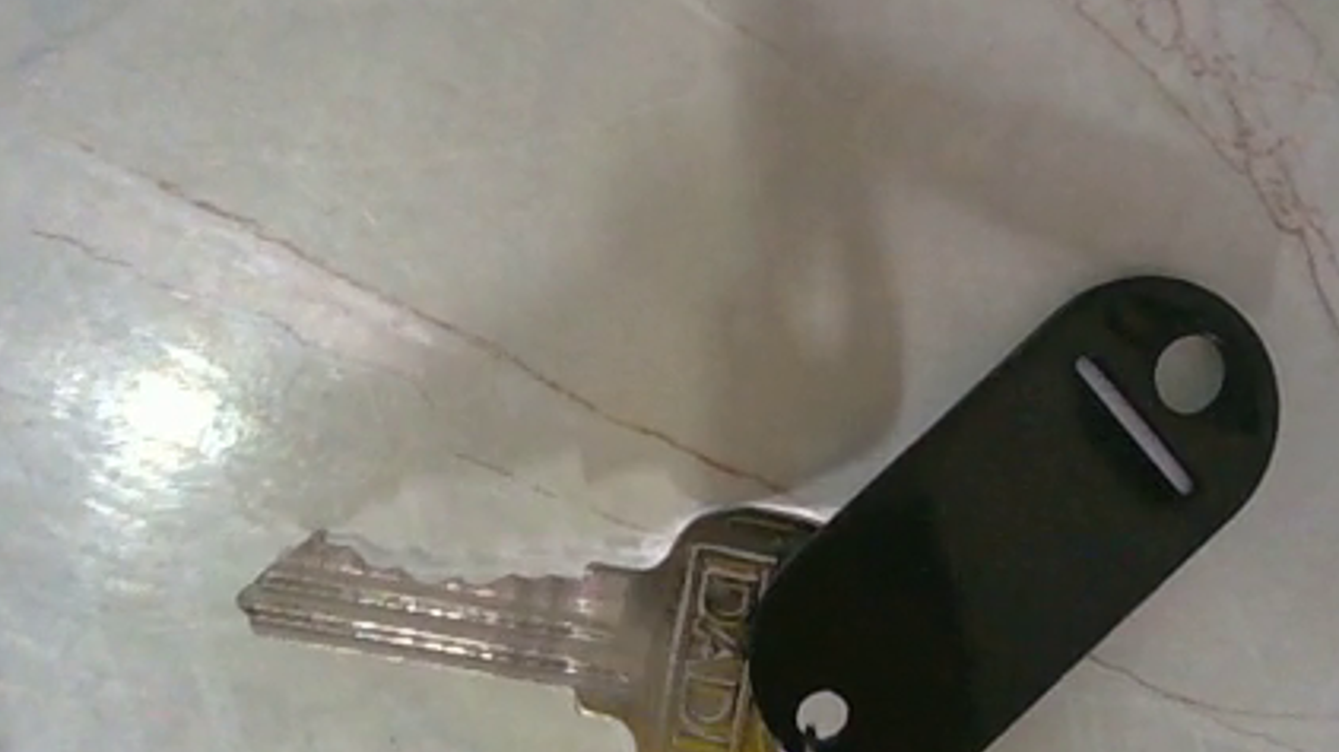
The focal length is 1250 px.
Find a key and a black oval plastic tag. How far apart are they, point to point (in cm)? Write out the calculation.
Key: pixel (648, 648), depth ≈ 10.6 cm
Black oval plastic tag: pixel (1042, 509), depth ≈ 10.1 cm
Offset in the image plane ≈ 3.5 cm
Depth offset = 10.6 − 10.1 = 0.5 cm
Straight-line distance = √(offset in the image plane² + depth offset²) = √(3.5² + 0.5²) = 3.5 cm
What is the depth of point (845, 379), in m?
0.10
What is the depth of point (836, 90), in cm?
9.2
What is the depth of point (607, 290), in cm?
9.6
